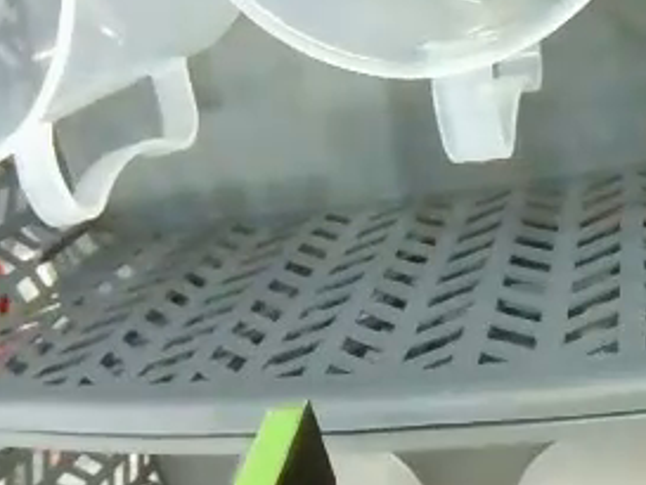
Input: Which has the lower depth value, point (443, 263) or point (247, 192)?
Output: point (443, 263)
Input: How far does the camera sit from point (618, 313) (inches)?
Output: roughly 7.0 inches
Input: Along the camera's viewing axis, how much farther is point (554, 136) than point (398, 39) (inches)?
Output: roughly 3.7 inches
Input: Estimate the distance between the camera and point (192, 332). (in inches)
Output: roughly 9.0 inches
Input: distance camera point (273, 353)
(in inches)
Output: roughly 8.1 inches
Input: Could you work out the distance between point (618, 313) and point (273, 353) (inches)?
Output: roughly 3.2 inches
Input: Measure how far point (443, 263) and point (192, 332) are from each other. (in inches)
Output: roughly 2.8 inches
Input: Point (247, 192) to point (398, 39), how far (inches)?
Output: roughly 5.7 inches
